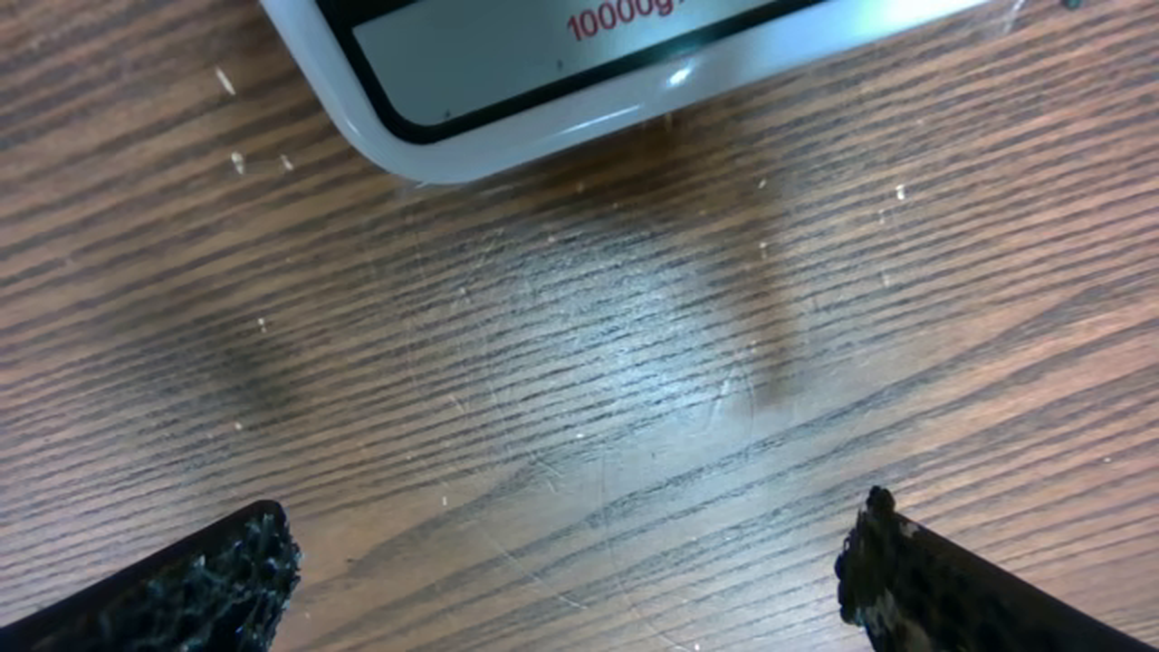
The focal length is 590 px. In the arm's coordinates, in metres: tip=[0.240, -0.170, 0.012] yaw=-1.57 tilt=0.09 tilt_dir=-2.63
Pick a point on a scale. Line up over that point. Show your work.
Scale: at (464, 84)
Going straight down, the gripper lands at: (571, 441)
Error right in the image ≈ -0.012 m
Error up in the image ≈ 0.067 m
Image right, in the arm's axes = (cos(yaw), sin(yaw)) = (cos(-1.57), sin(-1.57)) = (0.001, -1.000)
Image up, in the arm's axes = (-sin(yaw), cos(yaw)) = (1.000, 0.001)
Move = error right × image right + error up × image up = -0.012 × (0.001, -1.000) + 0.067 × (1.000, 0.001) = (0.067, 0.012) m
New position = tip + move = (0.240, -0.170) + (0.067, 0.012) = (0.307, -0.158) m
Distance to move = √(0.067² + 0.012²) = 0.068 m
Lined up to begin with (within 0.02 m)? 0.068 ≥ 0.02, so no
